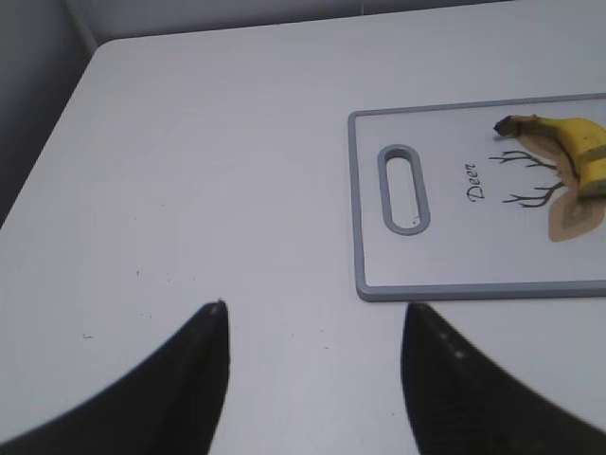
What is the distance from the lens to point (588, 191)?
394 millimetres

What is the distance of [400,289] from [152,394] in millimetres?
304

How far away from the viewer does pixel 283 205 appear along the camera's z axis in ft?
1.45

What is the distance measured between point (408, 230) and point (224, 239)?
0.16 m

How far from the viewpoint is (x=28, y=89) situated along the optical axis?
0.59 m

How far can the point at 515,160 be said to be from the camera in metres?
0.44

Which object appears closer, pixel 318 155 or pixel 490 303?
pixel 490 303

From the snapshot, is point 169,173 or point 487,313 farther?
point 169,173

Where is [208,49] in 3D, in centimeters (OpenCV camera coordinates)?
(-13.2, -22.3, 63.6)

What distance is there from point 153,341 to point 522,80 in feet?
1.51

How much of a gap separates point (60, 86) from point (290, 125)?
35.7 cm

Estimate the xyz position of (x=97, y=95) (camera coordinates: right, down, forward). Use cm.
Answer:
(-26.5, -15.0, 59.6)

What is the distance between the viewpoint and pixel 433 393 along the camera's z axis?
0.10 m

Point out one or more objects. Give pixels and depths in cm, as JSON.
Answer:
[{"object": "board", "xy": [455, 284], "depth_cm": 36.2}]

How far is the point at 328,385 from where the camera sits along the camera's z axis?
0.33 meters

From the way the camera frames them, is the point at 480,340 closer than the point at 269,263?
Yes

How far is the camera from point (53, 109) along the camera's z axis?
63.4 cm

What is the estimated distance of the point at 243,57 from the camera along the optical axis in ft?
2.02
